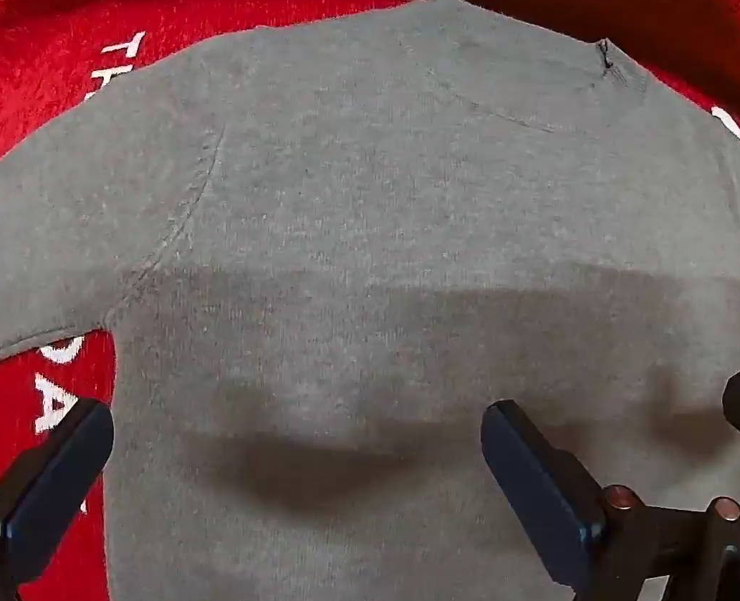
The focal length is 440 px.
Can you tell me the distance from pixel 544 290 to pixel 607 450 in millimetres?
79

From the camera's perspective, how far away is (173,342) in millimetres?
183

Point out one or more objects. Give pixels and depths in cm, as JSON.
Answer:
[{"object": "small grey knitted sweater", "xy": [361, 214], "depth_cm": 19.8}]

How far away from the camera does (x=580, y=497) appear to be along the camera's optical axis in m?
0.078

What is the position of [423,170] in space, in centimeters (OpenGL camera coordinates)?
(2.6, 6.1, -20.4)

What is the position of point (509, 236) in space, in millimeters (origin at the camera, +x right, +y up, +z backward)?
(65, 29, -196)

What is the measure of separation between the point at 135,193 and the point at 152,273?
0.047 metres

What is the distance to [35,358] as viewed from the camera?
0.616ft

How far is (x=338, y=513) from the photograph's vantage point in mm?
166

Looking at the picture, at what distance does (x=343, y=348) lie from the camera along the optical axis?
18.3 cm

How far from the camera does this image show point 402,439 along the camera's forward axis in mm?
174

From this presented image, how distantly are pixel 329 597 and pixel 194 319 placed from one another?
0.137 meters

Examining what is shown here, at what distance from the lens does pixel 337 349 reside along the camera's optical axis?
0.183m

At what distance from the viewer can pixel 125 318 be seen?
0.186 m

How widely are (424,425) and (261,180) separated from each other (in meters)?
0.134
